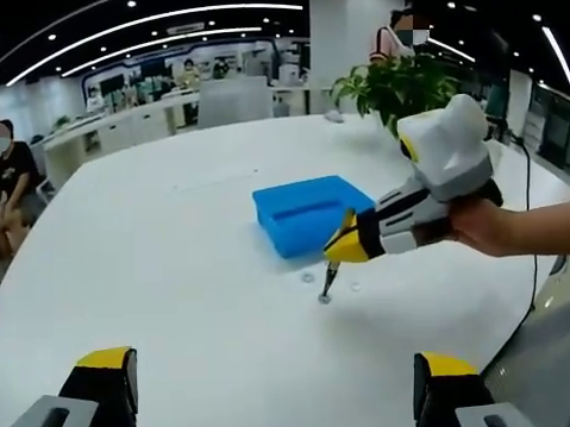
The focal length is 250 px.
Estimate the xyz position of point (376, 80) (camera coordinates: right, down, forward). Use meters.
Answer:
(0.267, -0.390, 0.624)

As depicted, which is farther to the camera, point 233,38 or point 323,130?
point 233,38

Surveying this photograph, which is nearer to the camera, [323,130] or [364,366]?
[364,366]

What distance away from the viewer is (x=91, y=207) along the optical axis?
509 mm

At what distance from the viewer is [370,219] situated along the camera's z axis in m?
0.235

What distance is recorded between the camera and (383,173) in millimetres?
600

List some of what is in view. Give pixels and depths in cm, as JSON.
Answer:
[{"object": "potted plant", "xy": [401, 83], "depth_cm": 55.7}]

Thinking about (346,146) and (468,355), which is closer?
(468,355)

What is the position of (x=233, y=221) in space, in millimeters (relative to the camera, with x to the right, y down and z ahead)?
(-89, 14, 434)

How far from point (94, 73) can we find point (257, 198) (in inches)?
229.87

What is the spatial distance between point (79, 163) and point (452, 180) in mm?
3811

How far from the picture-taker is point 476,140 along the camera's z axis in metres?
0.146

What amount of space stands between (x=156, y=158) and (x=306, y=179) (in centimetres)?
52.0

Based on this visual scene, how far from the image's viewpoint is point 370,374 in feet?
0.679

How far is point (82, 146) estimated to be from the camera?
2.580 metres

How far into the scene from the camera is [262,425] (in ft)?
0.549

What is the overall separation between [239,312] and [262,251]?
11.0 cm

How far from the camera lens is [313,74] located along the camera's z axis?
2.810 metres
